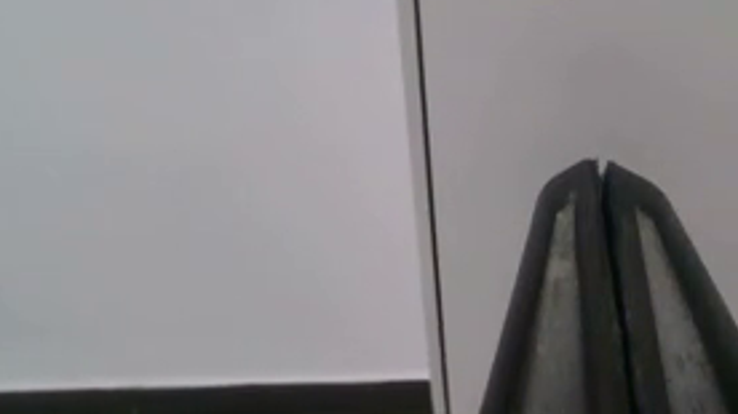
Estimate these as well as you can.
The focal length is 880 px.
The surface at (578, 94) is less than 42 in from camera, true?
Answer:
Yes
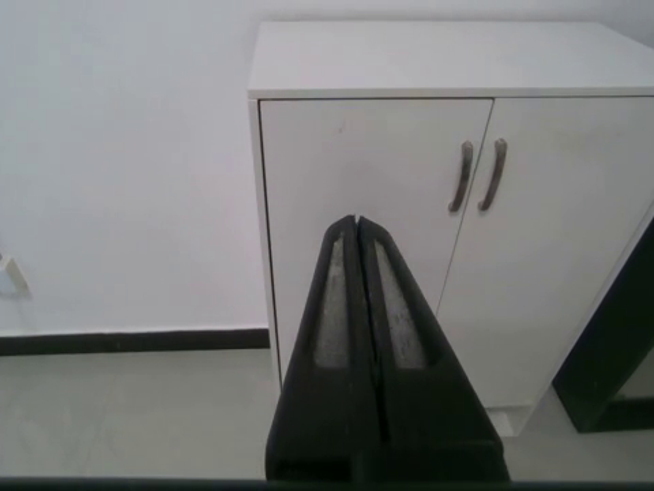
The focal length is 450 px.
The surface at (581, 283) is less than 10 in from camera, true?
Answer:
No
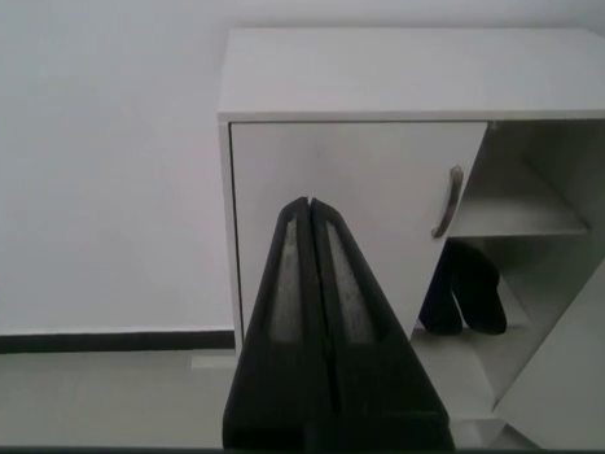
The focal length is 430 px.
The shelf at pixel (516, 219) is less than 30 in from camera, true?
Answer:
Yes
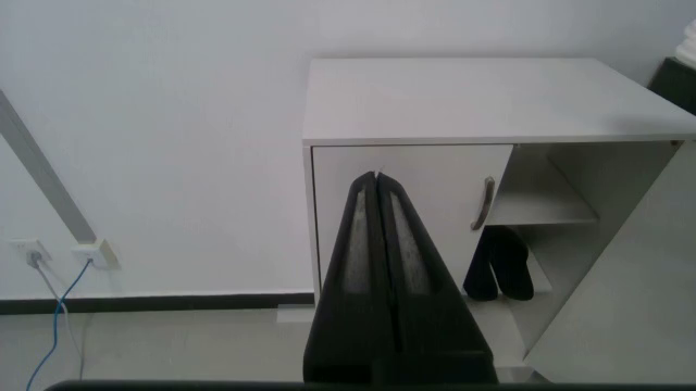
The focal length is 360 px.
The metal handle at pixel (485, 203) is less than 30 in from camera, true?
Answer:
Yes
